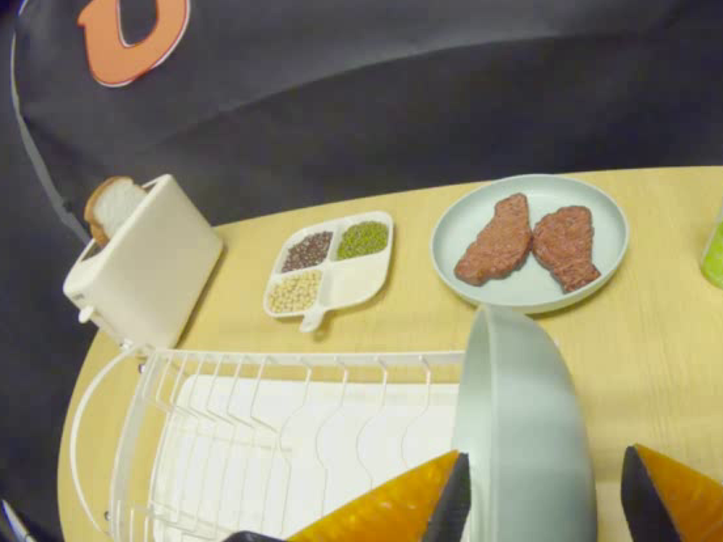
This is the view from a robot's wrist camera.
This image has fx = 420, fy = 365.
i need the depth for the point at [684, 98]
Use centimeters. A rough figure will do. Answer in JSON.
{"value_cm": 44}

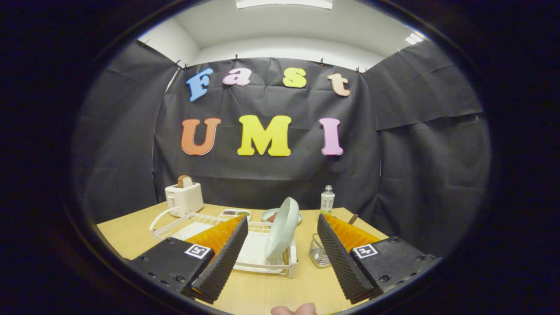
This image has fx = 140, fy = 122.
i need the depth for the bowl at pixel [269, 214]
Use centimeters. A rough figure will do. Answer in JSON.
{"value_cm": 71}

